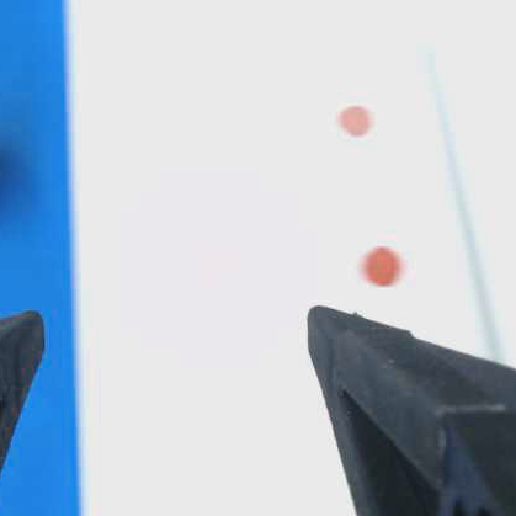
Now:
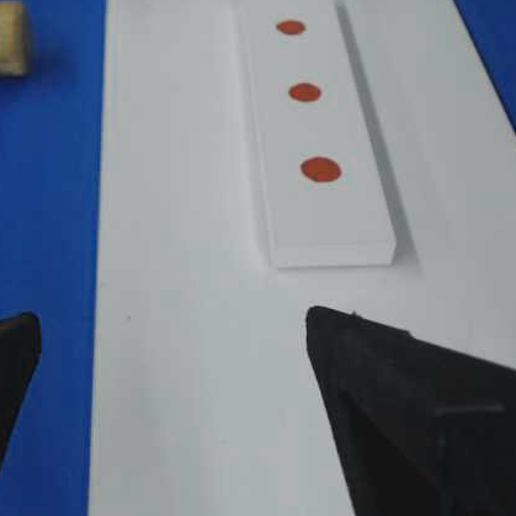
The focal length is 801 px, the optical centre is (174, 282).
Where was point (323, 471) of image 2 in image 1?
out of view
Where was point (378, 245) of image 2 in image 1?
out of view
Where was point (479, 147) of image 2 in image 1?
out of view
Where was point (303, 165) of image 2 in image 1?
hidden
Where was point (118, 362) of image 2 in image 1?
out of view
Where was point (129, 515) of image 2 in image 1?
out of view
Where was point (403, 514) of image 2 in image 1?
on the gripper
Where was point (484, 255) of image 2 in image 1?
out of view
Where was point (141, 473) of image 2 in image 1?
out of view
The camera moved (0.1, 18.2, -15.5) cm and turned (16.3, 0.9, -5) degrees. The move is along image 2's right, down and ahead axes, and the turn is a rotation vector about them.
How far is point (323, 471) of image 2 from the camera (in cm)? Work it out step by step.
Same point in image 1: out of view, so can't triangulate
Estimated depth ≈ 31.4 cm
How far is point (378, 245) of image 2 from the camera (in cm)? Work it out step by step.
Same point in image 1: out of view, so can't triangulate
Estimated depth ≈ 36.9 cm
